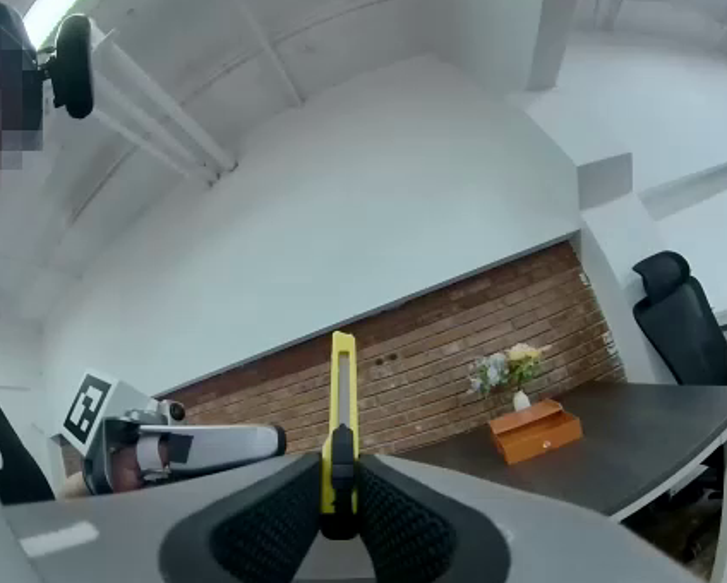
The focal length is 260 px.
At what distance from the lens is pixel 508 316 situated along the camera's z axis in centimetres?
113.3

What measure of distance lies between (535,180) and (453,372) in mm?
1016

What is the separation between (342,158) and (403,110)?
1.637 feet

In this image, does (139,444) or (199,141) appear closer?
(139,444)

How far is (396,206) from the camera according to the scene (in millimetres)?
1264

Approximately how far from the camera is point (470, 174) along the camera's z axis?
123.0 cm

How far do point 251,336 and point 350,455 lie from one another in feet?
4.204

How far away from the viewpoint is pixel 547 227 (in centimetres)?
107.6

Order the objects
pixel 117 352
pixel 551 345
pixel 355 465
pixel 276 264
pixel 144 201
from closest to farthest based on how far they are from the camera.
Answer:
pixel 355 465, pixel 551 345, pixel 276 264, pixel 117 352, pixel 144 201

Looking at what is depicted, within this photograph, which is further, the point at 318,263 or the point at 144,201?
the point at 144,201

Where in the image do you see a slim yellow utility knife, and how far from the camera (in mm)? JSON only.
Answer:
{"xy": [342, 412], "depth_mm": 117}

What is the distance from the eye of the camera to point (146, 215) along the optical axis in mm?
1805

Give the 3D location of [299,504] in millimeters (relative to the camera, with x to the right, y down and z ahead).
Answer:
(-24, 84, 79)

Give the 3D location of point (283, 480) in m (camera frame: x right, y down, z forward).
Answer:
(-0.028, 0.068, 0.075)

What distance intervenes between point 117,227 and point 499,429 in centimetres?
315.2

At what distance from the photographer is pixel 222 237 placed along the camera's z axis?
1.481 metres

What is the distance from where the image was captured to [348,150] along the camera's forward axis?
1443 mm

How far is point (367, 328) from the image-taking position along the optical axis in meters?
1.260
